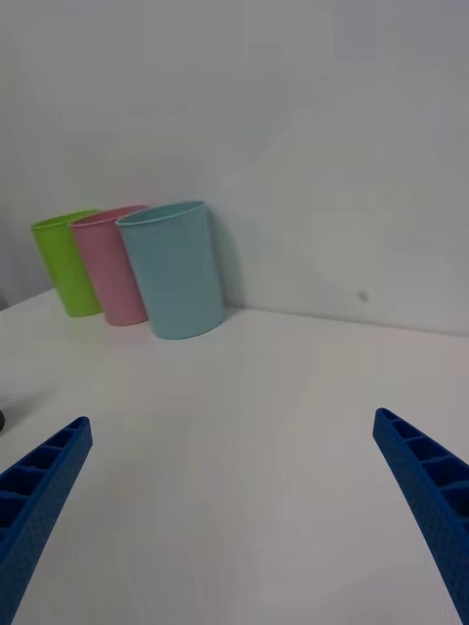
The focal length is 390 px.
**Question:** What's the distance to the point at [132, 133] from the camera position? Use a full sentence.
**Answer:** From the viewpoint of this photo, the point at [132, 133] is 70.9 centimetres away.

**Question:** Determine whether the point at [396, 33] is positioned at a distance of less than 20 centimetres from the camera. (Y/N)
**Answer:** N

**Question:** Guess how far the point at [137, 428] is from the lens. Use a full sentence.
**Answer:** The image puts the point at [137, 428] at a depth of 48.6 centimetres.

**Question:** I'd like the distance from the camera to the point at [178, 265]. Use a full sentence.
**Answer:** From where the picture was taken, the point at [178, 265] is about 60.8 centimetres away.

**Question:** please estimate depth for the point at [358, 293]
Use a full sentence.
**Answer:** Along the camera's viewing axis, the point at [358, 293] is 58.6 centimetres out.

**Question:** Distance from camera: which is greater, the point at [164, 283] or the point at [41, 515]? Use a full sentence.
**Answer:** Between the point at [164, 283] and the point at [41, 515], the greater distance from the camera belongs to the point at [164, 283].

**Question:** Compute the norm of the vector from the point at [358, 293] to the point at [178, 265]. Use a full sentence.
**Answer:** The point at [358, 293] and the point at [178, 265] sit about 28.1 centimetres from each other.

